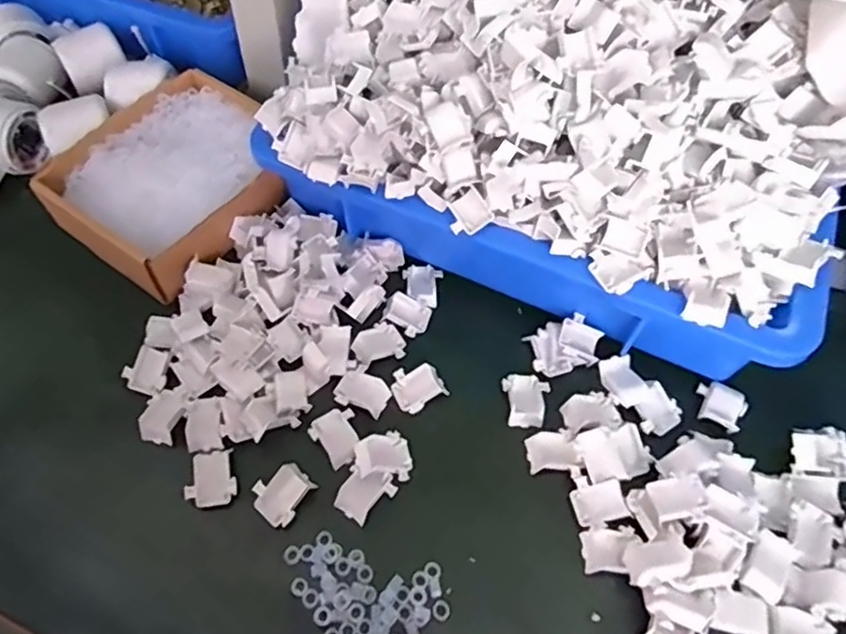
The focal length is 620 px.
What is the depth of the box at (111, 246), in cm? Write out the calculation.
Opposite edges: (90, 250), (254, 100)
Real span ~ 17.8 cm
Apparent span = sqrt((254 - 90)**2 + (250 - 100)**2) = 222 px
Distance from the camera = focal length * real span / apparent span = 620 * 17.8 / 222 = 49.7 cm
